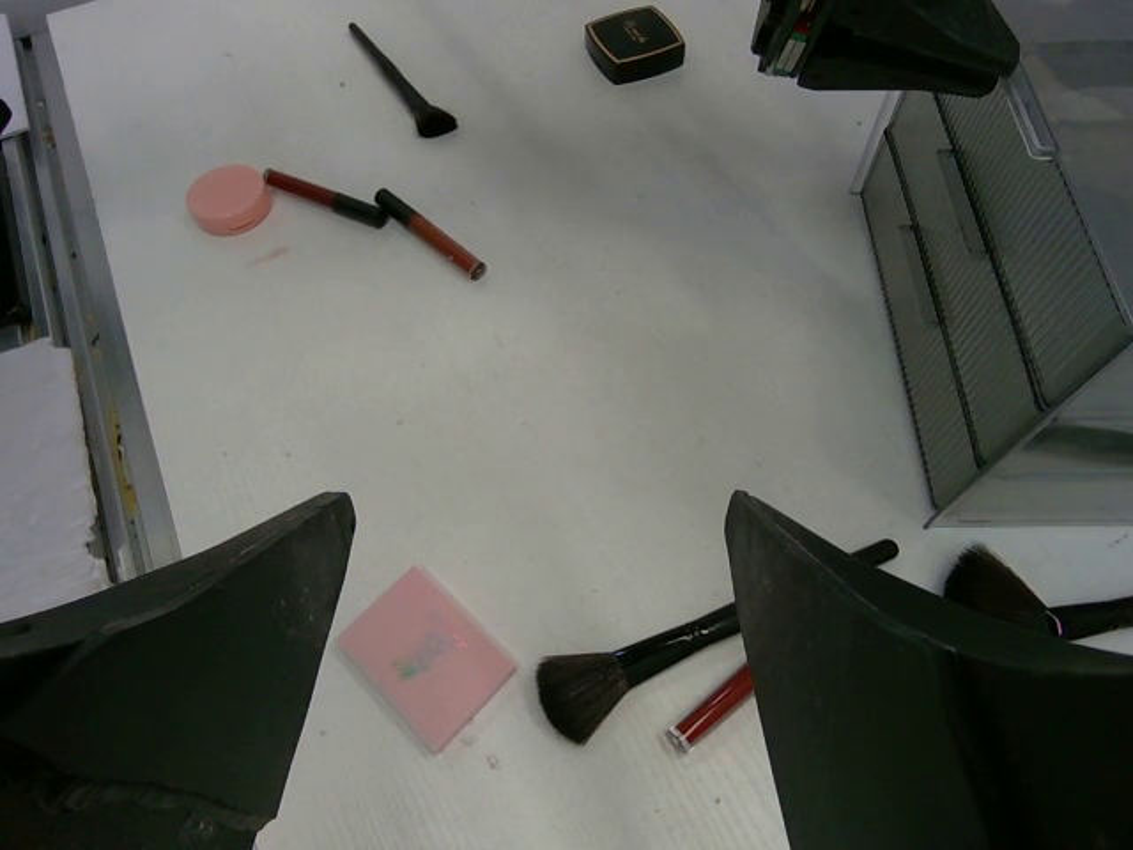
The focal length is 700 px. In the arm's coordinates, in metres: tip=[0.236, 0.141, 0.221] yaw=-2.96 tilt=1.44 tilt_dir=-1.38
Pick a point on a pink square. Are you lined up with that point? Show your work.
Pink square: pixel (418, 647)
Spot straight below the gripper: (560, 697)
Gap right in the image ~ -0.071 m
Gap up in the image ~ 0.025 m
Image right, in the arm's axes = (cos(yaw), sin(yaw)) = (cos(-2.96), sin(-2.96)) = (-0.984, -0.181)
Image up, in the arm's axes = (-sin(yaw), cos(yaw)) = (0.181, -0.984)
Move = gap right * image right + gap up * image up = -0.071 * (-0.984, -0.181) + 0.025 * (0.181, -0.984) = (0.074, -0.012) m
Goal = tip + move = (0.236, 0.141) + (0.074, -0.012) = (0.310, 0.129) m
Length of the move = sqrt(0.074**2 + (-0.012)**2) = 0.075 m
Lined up (within 0.02 m)? 0.075 >= 0.02, so no
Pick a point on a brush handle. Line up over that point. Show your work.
Brush handle: pixel (1091, 618)
Spot straight below the gripper: (560, 697)
Gap right in the image ~ 0.249 m
Gap up in the image ~ 0.035 m
Image right, in the arm's axes = (cos(yaw), sin(yaw)) = (cos(-2.96), sin(-2.96)) = (-0.984, -0.181)
Image up, in the arm's axes = (-sin(yaw), cos(yaw)) = (0.181, -0.984)
Move = gap right * image right + gap up * image up = 0.249 * (-0.984, -0.181) + 0.035 * (0.181, -0.984) = (-0.239, -0.080) m
Goal = tip + move = (0.236, 0.141) + (-0.239, -0.080) = (-0.003, 0.061) m
Length of the move = sqrt((-0.239)**2 + (-0.080)**2) = 0.252 m
Lined up before moving (within 0.02 m)? 0.252 >= 0.02, so no
